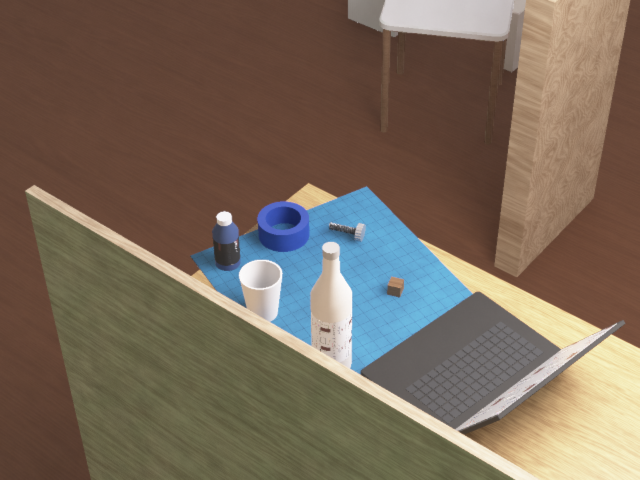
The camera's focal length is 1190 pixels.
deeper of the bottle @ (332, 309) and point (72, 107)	point (72, 107)
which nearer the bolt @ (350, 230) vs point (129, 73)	the bolt @ (350, 230)
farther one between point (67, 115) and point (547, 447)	point (67, 115)
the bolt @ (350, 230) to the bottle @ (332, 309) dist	0.43 m
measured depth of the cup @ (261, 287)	2.39 m
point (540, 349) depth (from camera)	2.30 m
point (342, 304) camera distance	2.15 m
